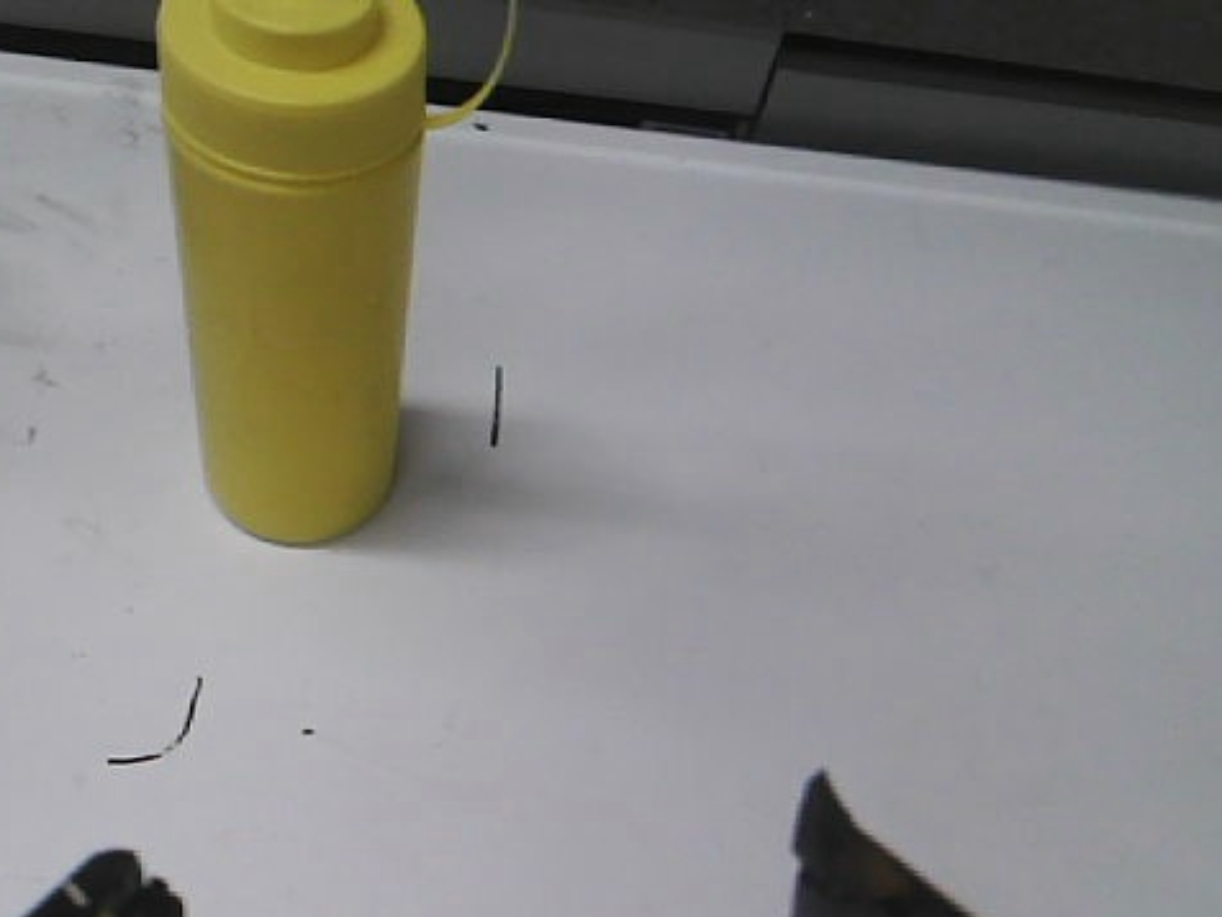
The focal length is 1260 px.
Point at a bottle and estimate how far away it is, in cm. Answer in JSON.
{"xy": [288, 96], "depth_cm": 27.2}
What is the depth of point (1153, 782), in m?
0.386
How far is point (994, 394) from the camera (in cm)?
47.4
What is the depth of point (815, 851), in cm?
10.9
